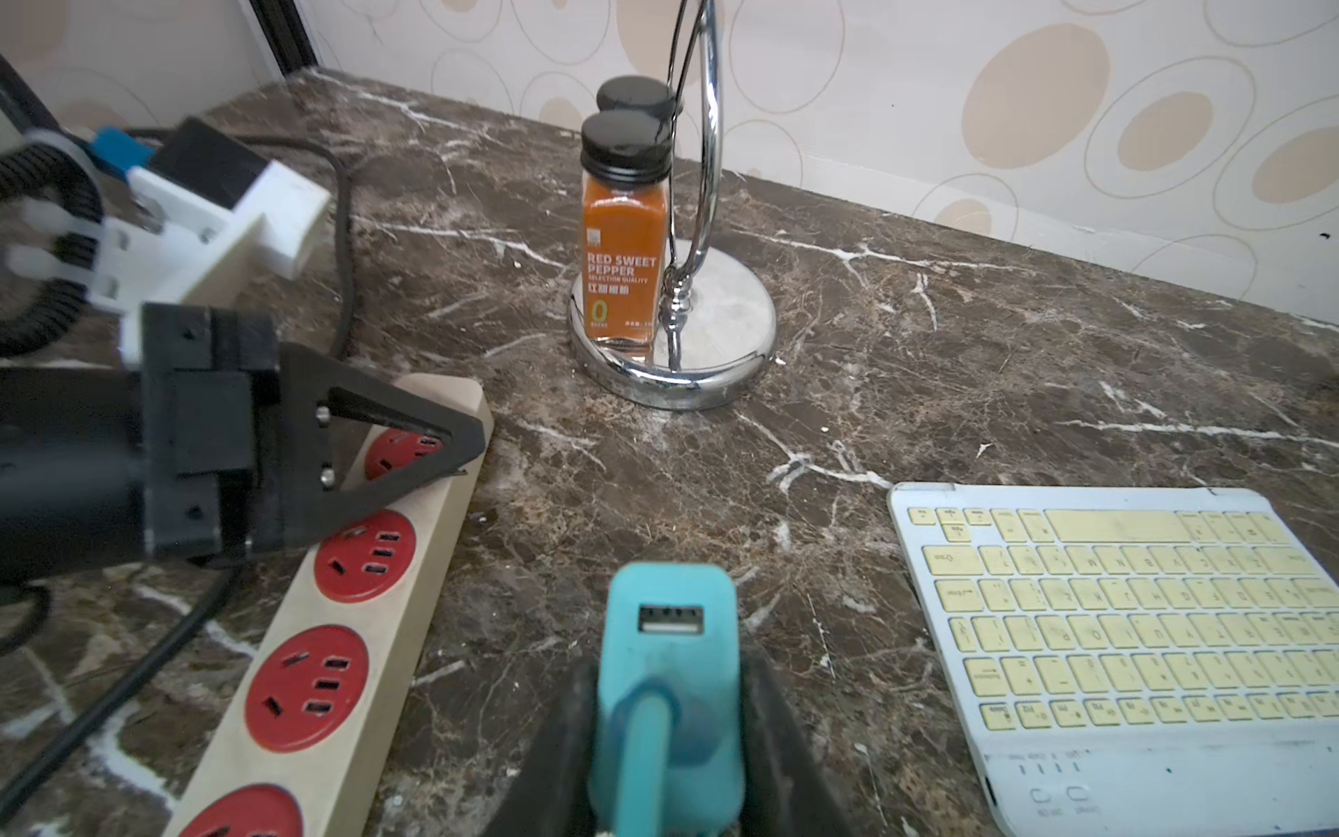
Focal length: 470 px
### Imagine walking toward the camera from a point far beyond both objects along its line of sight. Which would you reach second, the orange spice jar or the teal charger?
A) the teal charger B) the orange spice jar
A

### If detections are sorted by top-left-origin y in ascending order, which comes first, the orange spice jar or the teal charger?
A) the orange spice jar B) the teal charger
A

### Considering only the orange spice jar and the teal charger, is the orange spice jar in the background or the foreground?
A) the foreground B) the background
B

